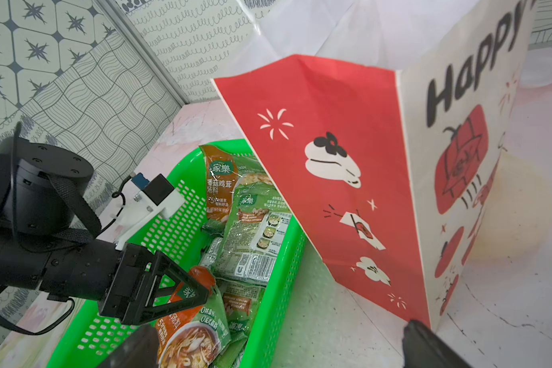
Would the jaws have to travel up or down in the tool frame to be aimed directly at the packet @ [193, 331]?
For pointing at the packet @ [193, 331], the required vertical shift in the gripper frame is down.
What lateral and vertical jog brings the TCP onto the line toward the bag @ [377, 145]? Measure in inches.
Aiming the tool tip at the bag @ [377, 145] without moving forward requires 1.7 in to the right and 1.9 in up.
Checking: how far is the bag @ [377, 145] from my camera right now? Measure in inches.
The bag @ [377, 145] is at a depth of 4.6 in.
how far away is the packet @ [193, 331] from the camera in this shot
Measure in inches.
The z-distance from the camera to the packet @ [193, 331] is 12.4 in.
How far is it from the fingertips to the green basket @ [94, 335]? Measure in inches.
The green basket @ [94, 335] sits 14.3 in from the gripper's fingertips.
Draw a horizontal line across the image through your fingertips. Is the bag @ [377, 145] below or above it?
In the image, the bag @ [377, 145] is above the fingertips.
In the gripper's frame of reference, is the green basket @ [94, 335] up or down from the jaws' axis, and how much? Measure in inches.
The TCP, moving up or down in the end effector's frame to center on the green basket @ [94, 335], needs to go 8.9 in down.
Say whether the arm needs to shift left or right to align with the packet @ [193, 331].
The packet @ [193, 331] lies to the gripper's left.
